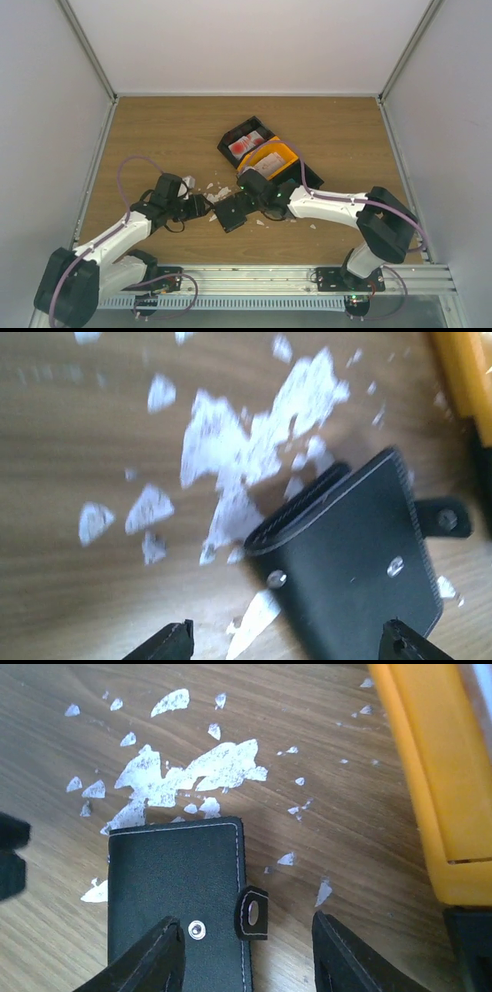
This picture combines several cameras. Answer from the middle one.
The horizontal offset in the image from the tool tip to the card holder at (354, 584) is 30mm right.
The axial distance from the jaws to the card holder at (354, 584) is 51mm.
